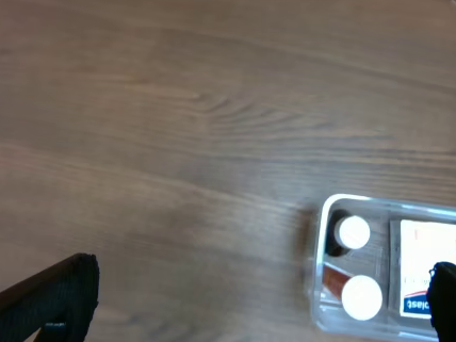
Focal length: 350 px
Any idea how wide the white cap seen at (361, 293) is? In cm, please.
3.5cm
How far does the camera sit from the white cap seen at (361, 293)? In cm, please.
28.9cm
